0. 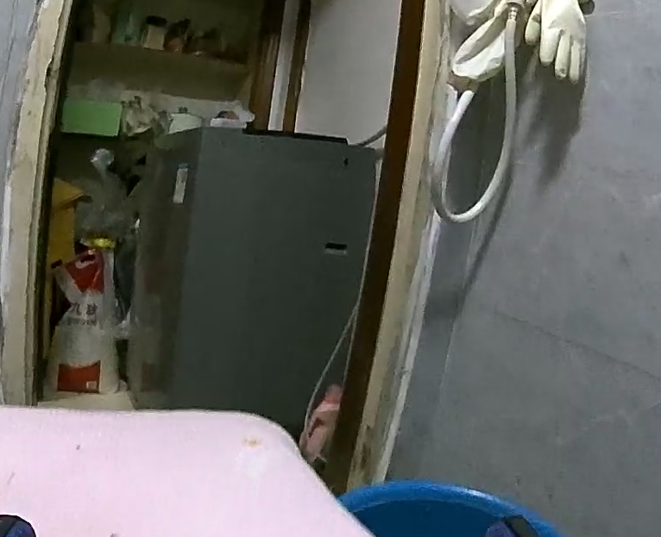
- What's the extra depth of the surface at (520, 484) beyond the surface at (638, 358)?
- 16.0 cm behind.
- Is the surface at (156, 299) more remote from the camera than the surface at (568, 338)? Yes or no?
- Yes.
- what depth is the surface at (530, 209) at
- 93.6 cm, roughly.
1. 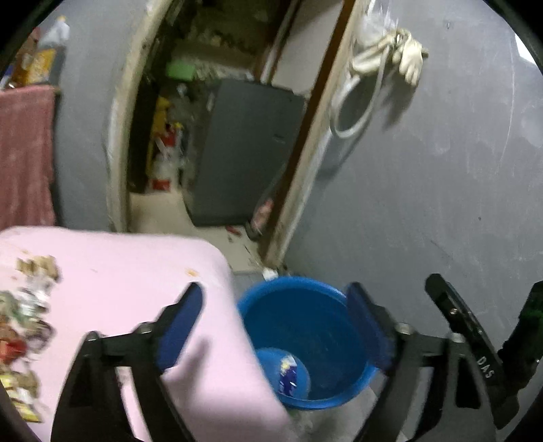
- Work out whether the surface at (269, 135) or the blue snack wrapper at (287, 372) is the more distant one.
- The surface at (269, 135) is further.
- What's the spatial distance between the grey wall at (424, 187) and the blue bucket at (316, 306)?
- It's about 48.0 cm.
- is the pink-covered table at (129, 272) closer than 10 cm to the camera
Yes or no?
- No.
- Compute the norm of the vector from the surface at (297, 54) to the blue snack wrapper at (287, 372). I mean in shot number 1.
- Roughly 176.3 cm.
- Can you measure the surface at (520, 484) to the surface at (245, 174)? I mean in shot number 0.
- It's about 89.2 cm.
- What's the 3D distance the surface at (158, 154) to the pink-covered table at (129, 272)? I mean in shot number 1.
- Looks like 139.5 cm.
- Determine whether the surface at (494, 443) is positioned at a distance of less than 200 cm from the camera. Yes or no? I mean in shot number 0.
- Yes.
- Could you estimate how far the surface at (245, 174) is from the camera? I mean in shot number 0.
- Maybe 122.5 cm.
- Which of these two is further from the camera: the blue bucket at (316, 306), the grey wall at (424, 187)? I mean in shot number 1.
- That would be the grey wall.
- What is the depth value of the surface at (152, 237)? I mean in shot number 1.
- Close to 27.6 cm.
